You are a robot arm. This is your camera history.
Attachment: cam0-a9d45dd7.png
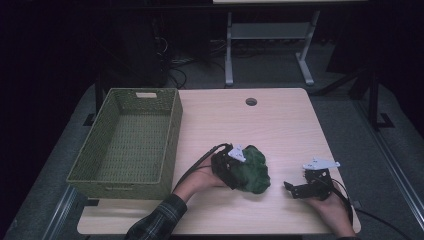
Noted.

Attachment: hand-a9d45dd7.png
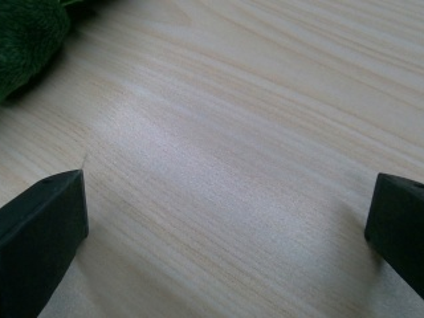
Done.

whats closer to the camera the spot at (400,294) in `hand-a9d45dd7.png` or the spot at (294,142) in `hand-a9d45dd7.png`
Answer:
Looking at the spot at (400,294) in `hand-a9d45dd7.png` and the spot at (294,142) in `hand-a9d45dd7.png`, what sits nearer the lens is the spot at (400,294) in `hand-a9d45dd7.png`.
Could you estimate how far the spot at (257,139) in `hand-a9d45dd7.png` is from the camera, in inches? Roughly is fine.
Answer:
The picture puts the spot at (257,139) in `hand-a9d45dd7.png` at a depth of 5 inches.
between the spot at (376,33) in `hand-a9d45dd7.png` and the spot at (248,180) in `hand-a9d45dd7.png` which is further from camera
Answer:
Of the spot at (376,33) in `hand-a9d45dd7.png` and the spot at (248,180) in `hand-a9d45dd7.png`, the camera is farther from the spot at (376,33) in `hand-a9d45dd7.png`.
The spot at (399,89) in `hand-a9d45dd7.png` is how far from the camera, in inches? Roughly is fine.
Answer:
In camera coordinates, the spot at (399,89) in `hand-a9d45dd7.png` has a depth of 5 inches.
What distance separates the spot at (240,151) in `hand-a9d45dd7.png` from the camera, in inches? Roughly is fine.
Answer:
In camera coordinates, the spot at (240,151) in `hand-a9d45dd7.png` has a depth of 4 inches.
